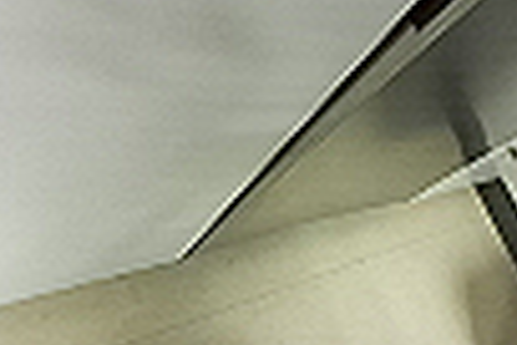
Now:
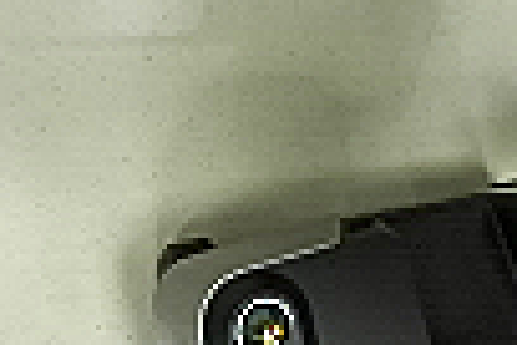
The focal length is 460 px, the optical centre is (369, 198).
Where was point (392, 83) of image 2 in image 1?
[269, 333]
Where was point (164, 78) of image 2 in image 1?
out of view
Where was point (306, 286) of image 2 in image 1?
out of view
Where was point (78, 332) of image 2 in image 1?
out of view
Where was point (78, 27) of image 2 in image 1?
out of view
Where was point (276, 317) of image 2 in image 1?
out of view
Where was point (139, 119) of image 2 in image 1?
out of view
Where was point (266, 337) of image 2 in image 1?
out of view
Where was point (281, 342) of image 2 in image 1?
out of view
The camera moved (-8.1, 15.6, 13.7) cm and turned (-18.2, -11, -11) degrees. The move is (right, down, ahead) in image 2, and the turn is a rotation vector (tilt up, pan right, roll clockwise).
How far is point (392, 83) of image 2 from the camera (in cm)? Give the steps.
In image 1: (269, 333)
Lens distortion: small
Without the rotation = (269, 333) rotated by (18.2, 11, 11) degrees = (352, 170)
Shift in y = 170 - 83 = 87 px
Pixels from centre = 170 - 198 = -28 px
Depth = (focal length * move down - pixels from centre * move ahead) / shift = (460 * 15.6 - (-28) * 13.7) / 87 = (7176 - (-383.6)) / 87 = 7559.6 / 87 = 86.9 cm
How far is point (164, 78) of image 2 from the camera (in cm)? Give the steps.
In image 1: out of view, so can't triangulate
Depth ~ 66.5 cm
